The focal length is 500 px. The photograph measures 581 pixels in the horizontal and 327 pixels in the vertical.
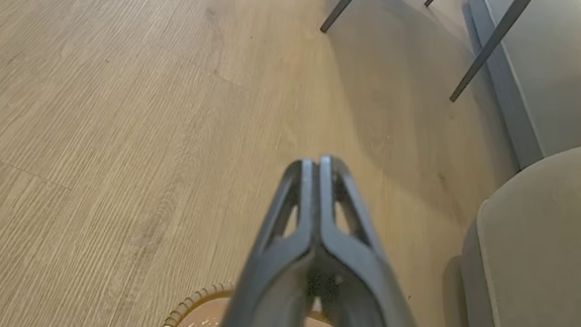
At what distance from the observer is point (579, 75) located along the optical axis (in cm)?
104.7

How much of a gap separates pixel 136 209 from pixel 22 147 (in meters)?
0.152

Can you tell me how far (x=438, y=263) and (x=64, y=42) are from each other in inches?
27.08

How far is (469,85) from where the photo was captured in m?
1.321

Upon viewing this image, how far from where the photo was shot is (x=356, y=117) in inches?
38.45

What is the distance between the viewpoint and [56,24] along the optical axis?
745 mm

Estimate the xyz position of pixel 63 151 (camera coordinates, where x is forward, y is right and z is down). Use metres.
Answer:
(0.633, -0.281, -0.017)

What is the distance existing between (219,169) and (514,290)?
17.21 inches

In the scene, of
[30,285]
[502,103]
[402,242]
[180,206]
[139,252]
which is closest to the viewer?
[30,285]

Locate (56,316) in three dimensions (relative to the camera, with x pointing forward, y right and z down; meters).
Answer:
(0.518, -0.229, 0.148)

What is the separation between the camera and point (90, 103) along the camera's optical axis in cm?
69.5

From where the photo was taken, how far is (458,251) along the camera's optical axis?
2.900 feet

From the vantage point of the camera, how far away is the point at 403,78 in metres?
1.166

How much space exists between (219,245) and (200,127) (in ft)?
0.651

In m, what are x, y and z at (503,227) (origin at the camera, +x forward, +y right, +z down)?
(0.712, 0.311, 0.092)

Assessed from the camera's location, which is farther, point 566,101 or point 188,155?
point 566,101

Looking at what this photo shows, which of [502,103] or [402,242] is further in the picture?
[502,103]

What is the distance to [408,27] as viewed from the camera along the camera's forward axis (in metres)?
1.359

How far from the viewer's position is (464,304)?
0.817 m

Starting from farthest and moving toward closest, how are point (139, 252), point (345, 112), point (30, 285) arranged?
point (345, 112), point (139, 252), point (30, 285)

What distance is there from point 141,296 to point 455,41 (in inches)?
48.82

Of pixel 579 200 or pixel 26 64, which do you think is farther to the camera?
pixel 26 64

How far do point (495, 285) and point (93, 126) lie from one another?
0.586 meters
